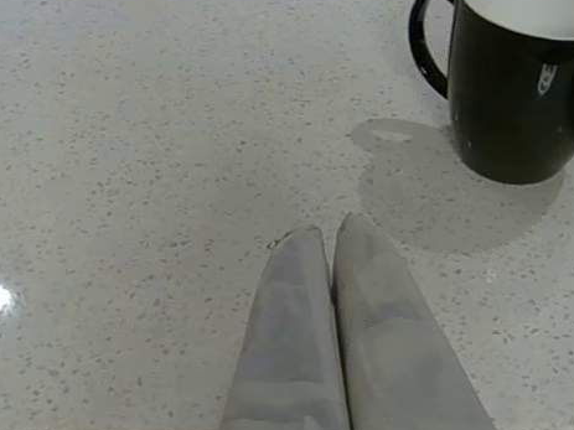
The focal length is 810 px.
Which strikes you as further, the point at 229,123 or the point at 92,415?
the point at 229,123

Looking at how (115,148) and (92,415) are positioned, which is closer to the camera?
(92,415)

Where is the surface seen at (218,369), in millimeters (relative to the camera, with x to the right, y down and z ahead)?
(-32, 71, 359)

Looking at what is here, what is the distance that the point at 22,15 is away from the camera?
602 millimetres

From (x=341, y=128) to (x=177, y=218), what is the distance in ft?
0.40

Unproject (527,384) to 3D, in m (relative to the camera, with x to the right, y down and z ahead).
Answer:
(0.105, 0.075, 0.351)

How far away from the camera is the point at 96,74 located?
0.54 metres

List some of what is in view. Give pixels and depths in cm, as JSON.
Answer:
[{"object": "black handled cup", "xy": [533, 67], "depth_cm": 39.1}]

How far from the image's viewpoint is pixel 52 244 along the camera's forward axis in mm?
421

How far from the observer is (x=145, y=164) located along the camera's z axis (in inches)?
18.55

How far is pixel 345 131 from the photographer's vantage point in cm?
49.6

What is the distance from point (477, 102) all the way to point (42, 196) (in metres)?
0.24

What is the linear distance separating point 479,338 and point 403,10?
0.31m

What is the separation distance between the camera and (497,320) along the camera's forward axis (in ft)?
1.26

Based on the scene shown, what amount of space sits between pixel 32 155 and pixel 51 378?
0.17 meters

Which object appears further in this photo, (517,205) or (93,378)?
(517,205)

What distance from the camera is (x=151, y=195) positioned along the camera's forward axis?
450 millimetres

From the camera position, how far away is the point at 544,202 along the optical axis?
0.45m
